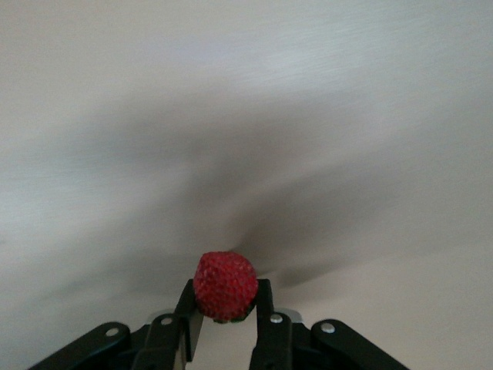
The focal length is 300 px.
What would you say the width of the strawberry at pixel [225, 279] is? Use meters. Just about 0.030 meters.
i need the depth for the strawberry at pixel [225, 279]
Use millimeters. I'd say 138 millimeters.
